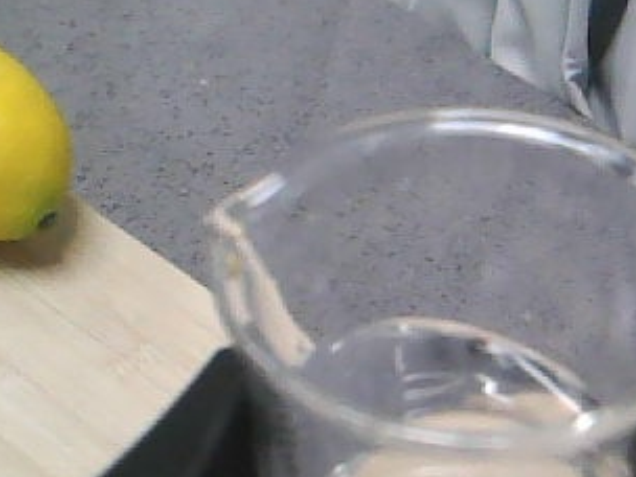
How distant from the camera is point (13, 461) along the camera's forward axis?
0.333 metres

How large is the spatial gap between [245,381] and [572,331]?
0.264 ft

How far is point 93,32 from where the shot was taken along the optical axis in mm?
564

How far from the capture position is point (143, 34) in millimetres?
576

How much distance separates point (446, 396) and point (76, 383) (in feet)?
0.729

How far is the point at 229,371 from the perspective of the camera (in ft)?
0.358

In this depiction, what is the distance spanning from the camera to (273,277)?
17.7 cm

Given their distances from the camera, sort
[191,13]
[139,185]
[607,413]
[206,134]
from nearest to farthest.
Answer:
[607,413] → [139,185] → [206,134] → [191,13]

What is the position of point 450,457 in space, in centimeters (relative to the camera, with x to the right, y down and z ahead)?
(1.4, 2.3, 10.8)

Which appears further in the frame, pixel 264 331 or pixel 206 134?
pixel 206 134

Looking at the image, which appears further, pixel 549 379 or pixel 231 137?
pixel 231 137

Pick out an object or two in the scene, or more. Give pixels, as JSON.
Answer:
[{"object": "glass beaker", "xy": [469, 369]}]

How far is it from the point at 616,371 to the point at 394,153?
51 millimetres

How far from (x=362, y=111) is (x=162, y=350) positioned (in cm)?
23.8

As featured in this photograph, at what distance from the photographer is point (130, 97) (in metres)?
0.526

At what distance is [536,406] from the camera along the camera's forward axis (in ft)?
0.525

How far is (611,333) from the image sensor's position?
0.168 metres

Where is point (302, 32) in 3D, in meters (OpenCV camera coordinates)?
(-0.010, -0.126, 0.628)
